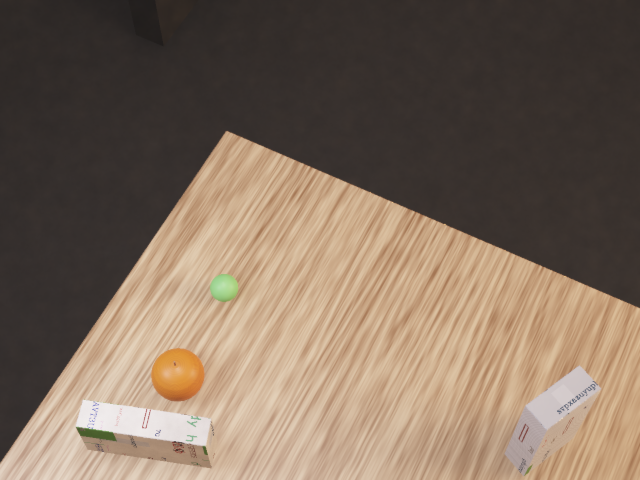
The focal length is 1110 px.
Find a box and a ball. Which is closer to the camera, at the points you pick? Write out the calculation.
Box: pixel (147, 433), depth ≈ 139.6 cm
Ball: pixel (224, 287), depth ≈ 155.4 cm
Depths: 139.6 < 155.4
Answer: box
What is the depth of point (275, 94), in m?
2.87
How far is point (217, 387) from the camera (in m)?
1.52
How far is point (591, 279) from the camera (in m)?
2.60
